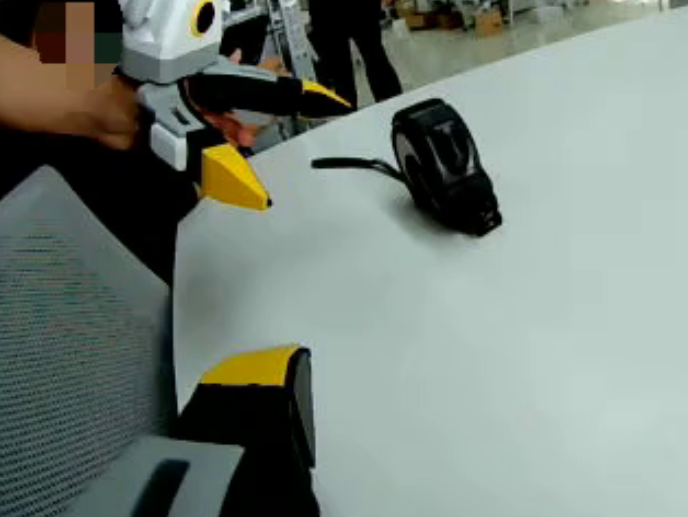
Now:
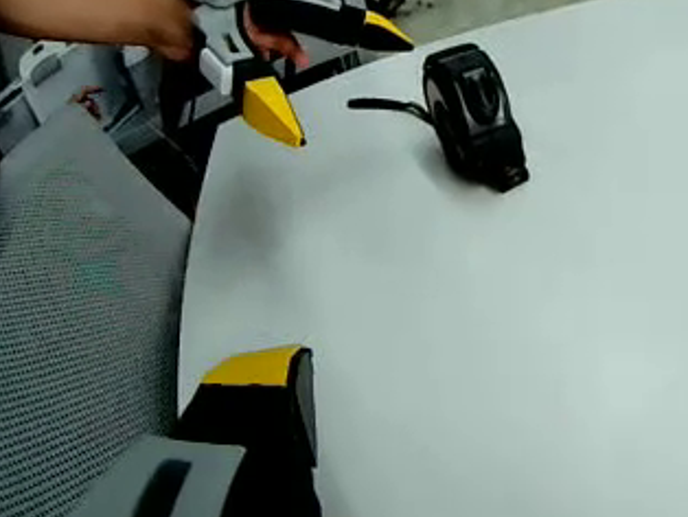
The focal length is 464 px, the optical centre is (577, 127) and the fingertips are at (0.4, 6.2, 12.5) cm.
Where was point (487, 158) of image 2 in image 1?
[462, 206]
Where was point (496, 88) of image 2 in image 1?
[465, 139]
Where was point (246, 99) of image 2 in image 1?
[204, 168]
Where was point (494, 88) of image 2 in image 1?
[463, 139]
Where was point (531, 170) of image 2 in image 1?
[504, 214]
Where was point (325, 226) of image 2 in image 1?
[306, 281]
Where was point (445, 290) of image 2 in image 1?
[436, 331]
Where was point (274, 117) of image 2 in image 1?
[237, 181]
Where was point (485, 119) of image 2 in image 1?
[457, 169]
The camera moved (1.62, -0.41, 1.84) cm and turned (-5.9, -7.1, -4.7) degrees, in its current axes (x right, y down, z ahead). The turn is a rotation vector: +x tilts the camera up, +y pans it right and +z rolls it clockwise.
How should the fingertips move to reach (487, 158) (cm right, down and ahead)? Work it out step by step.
Match in image 1: (462, 206)
Lens distortion: too large to triangulate
Depth ≈ 31.0 cm
Right of the camera = (x - centre x) × depth / focal length = (487 - 577) × 31.0 / 464 = -6.0 cm
Down from the camera = (y - centre y) × depth / focal length = (158 - 127) × 31.0 / 464 = 2.1 cm
From the fingertips = (right, down, depth) - fingertips = (-6.0, 2.1, 31.0) - (0.4, 6.2, 12.5) = (-6.4, -4.1, 18.5) cm
Between the fingers? no
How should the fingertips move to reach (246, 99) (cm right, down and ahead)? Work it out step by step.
Match in image 1: (204, 168)
Lens distortion: too large to triangulate
Depth ≈ 22.4 cm
Right of the camera ≈ -19.6 cm
Down from the camera ≈ -1.7 cm
From the fingertips = (right, down, depth) - fingertips = (-19.6, -1.7, 22.4) - (0.4, 6.2, 12.5) = (-20.0, -7.9, 9.9) cm
Between the fingers? no
